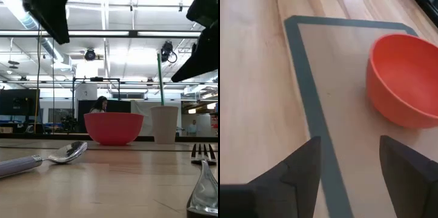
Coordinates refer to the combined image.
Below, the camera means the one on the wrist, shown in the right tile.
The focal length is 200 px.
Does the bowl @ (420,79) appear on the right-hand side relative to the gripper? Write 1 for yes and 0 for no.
1
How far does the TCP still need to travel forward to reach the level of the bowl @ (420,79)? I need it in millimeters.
221 millimeters.
